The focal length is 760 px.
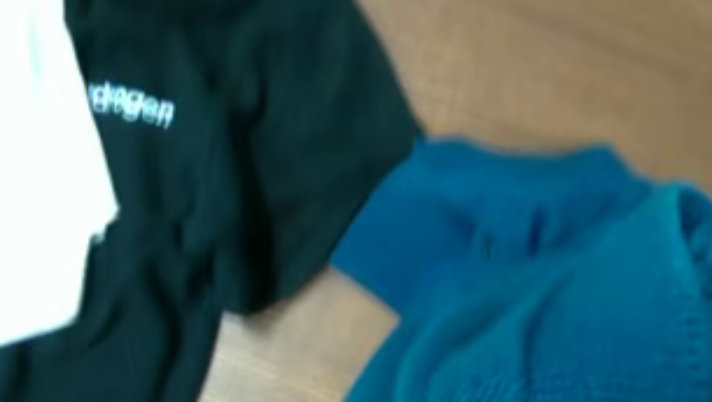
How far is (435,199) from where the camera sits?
0.388 metres

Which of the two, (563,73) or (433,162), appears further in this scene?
(563,73)

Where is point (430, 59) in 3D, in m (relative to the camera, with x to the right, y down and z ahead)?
(0.044, -0.081, 0.436)

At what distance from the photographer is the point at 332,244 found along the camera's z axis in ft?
1.301

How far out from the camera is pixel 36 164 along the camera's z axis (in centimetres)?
39.7

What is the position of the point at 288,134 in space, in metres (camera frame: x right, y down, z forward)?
(-0.033, -0.035, 0.415)

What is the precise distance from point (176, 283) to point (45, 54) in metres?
0.135

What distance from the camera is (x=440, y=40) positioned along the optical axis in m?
0.440

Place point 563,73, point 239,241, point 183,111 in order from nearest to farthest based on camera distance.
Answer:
point 239,241 < point 183,111 < point 563,73

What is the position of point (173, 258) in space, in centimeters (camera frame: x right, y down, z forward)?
(-8.4, 2.7, 38.4)

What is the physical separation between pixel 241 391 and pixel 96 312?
7.6cm

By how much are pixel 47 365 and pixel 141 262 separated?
0.197 feet

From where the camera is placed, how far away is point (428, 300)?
0.383 m

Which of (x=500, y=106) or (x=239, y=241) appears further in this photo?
(x=500, y=106)

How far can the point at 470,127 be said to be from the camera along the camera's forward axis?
16.75 inches

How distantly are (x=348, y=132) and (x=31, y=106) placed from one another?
15.3 centimetres

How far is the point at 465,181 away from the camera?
1.268ft

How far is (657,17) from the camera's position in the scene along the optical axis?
0.450 m

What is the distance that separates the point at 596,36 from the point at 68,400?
13.43 inches

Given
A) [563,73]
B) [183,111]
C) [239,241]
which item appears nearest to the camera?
[239,241]

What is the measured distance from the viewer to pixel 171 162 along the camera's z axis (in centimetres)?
40.0

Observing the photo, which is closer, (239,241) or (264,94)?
(239,241)

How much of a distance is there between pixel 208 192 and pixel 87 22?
0.389ft
